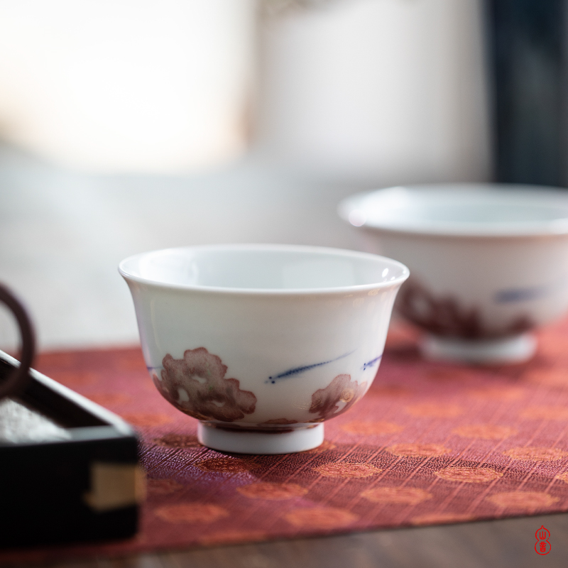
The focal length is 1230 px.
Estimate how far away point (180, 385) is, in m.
0.317
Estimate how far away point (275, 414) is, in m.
0.317
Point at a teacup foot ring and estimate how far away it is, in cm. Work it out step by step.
Position in the image: (260, 439)
Edge pixels: (197, 438), (322, 441)
Size in the image = √((322 - 197)² + (441 - 438)²) = 125 px
Actual size ≈ 3.3 cm
Depth = focal length × actual size / size in the image = 1230 × 3.3 / 125 = 32.5 cm
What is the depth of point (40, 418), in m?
0.289
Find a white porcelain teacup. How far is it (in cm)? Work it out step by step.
Position in the image: (262, 336)
Edge pixels: (140, 334), (383, 336)
Size in the image = √((383 - 140)² + (336 - 334)²) = 243 px
Actual size ≈ 6.2 cm
Depth = focal length × actual size / size in the image = 1230 × 6.2 / 243 = 31.4 cm
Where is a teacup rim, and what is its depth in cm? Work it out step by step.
Position in the image: (269, 292)
Edge pixels: (120, 268), (410, 272)
Size in the image = √((410 - 120)² + (272 - 268)²) = 290 px
Actual size ≈ 7.3 cm
Depth = focal length × actual size / size in the image = 1230 × 7.3 / 290 = 31.0 cm
